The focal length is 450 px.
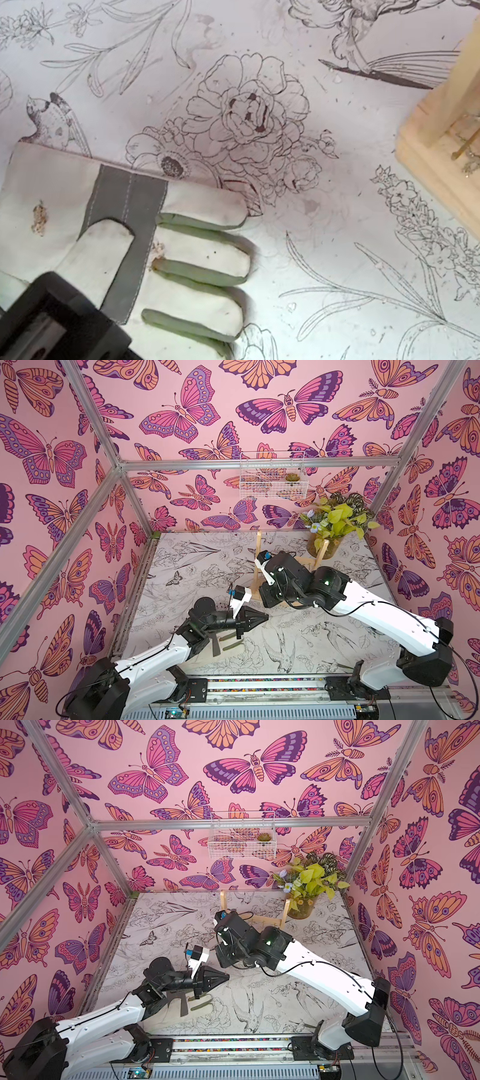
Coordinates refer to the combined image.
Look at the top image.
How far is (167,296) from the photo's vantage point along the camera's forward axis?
1.249 feet

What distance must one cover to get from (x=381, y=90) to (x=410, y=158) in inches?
2.42

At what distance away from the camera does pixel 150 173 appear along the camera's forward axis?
0.41 meters

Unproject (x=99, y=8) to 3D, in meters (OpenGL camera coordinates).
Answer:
(-0.139, 0.162, -0.459)

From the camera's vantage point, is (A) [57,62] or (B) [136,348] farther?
(A) [57,62]

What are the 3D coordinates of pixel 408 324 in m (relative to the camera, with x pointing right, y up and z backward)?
(0.128, -0.101, -0.331)

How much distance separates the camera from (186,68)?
41.9 centimetres

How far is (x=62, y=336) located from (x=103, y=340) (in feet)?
0.04

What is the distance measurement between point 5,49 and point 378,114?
38.6cm

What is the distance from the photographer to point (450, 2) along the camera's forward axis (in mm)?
356

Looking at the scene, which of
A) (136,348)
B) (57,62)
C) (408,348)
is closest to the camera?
(408,348)

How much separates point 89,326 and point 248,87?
27.8 centimetres

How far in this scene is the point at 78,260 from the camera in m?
0.41

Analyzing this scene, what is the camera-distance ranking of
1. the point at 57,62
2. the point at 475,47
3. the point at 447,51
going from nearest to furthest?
the point at 475,47, the point at 447,51, the point at 57,62

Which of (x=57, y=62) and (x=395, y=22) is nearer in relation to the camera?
(x=395, y=22)

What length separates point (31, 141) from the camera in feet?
1.50

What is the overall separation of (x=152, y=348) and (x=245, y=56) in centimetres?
24.7

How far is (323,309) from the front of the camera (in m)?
0.35

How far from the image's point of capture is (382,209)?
34.9 centimetres

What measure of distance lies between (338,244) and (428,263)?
2.75 inches

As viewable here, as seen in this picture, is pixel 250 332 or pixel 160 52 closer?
pixel 250 332

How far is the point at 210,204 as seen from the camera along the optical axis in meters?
0.38

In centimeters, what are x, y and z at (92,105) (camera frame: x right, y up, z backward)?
(-13.8, 6.8, -44.2)
